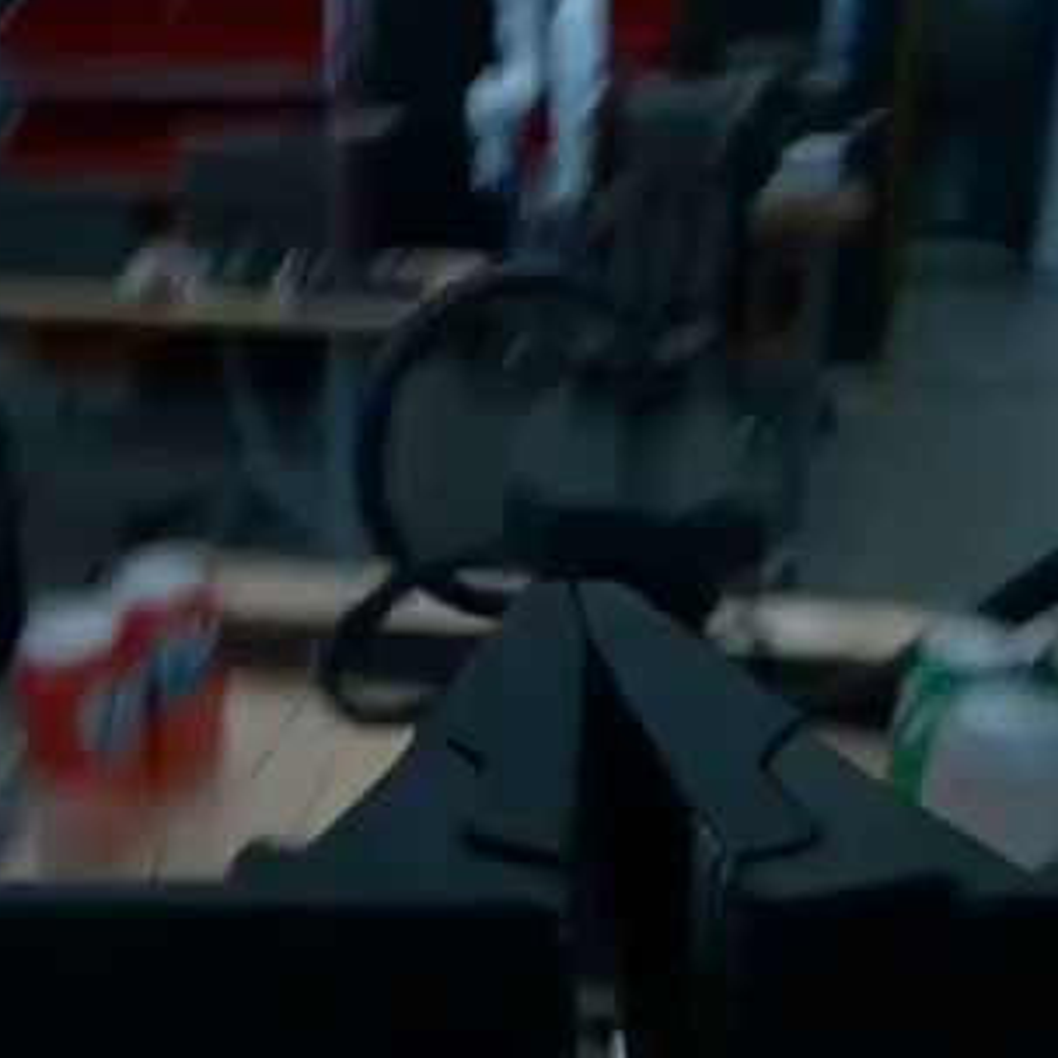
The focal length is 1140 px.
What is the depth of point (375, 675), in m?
0.794
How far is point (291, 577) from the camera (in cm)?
96.1
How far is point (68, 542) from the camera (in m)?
3.042
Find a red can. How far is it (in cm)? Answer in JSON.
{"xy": [162, 584], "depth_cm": 65.9}
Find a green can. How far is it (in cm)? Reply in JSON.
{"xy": [961, 651], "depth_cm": 58.3}
